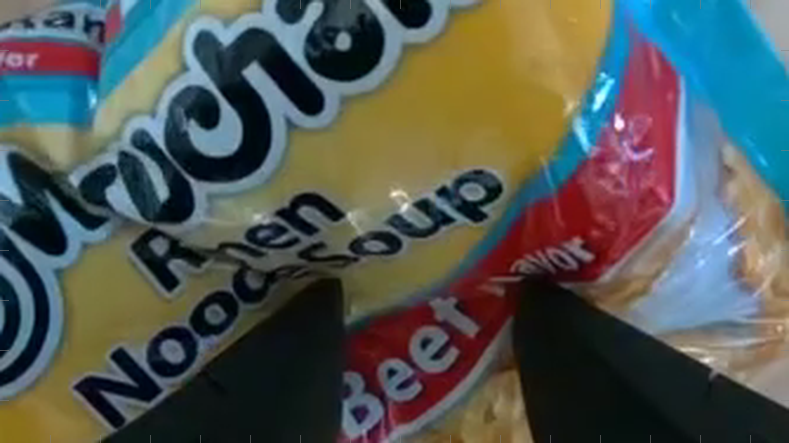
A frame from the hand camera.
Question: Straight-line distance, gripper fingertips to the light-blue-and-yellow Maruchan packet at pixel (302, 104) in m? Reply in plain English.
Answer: The distance separating the light-blue-and-yellow Maruchan packet at pixel (302, 104) from the fingertips is 0.044 m.

